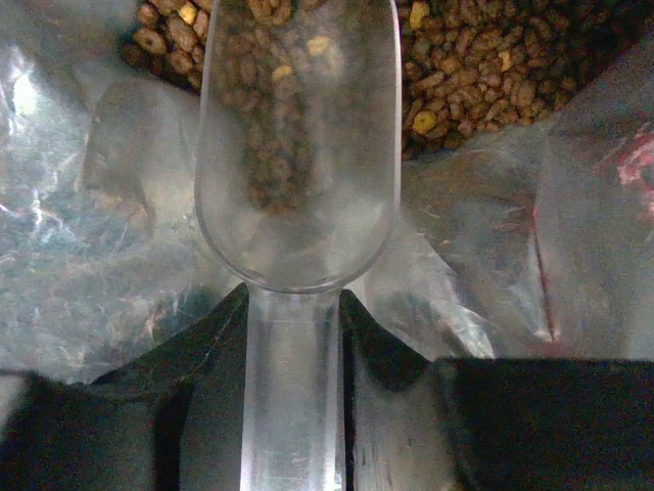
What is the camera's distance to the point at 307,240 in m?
0.134

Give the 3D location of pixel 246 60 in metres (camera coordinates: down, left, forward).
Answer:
(-0.056, 0.024, 0.131)

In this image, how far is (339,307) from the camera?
0.128 metres

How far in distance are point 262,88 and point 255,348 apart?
0.257ft

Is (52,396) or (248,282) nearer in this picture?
(52,396)

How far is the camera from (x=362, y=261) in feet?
0.430

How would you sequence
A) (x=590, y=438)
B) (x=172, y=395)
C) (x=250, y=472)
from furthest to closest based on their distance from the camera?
(x=250, y=472) > (x=172, y=395) > (x=590, y=438)

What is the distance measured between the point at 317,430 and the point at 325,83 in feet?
0.339

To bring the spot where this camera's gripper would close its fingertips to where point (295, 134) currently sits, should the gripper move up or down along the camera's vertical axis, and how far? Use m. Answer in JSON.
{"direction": "up", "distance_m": 0.052}

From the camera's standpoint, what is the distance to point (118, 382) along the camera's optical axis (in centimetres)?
6.9

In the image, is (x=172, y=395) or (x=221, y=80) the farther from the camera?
(x=221, y=80)

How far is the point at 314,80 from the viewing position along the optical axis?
13.5 centimetres

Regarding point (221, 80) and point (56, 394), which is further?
point (221, 80)

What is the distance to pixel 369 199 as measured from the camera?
5.33 inches

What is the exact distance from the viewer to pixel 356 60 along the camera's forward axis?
0.440 ft

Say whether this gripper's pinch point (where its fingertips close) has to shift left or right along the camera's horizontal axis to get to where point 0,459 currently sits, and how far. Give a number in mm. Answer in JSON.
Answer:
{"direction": "left", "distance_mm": 16}

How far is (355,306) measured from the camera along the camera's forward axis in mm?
120

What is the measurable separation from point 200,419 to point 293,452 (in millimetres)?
51

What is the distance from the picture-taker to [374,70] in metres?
0.134

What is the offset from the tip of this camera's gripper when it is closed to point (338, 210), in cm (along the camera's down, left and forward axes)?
(-2.8, -1.4, -1.3)

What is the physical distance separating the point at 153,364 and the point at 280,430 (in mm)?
56

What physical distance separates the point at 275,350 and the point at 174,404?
61 millimetres

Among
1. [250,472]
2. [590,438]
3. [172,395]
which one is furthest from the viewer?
[250,472]

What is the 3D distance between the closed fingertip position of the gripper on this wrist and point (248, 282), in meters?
0.025

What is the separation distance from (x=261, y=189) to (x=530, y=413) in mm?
112

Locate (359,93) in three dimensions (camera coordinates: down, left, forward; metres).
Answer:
(-0.047, -0.010, 0.136)

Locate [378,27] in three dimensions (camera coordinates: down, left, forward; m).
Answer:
(-0.066, -0.015, 0.131)
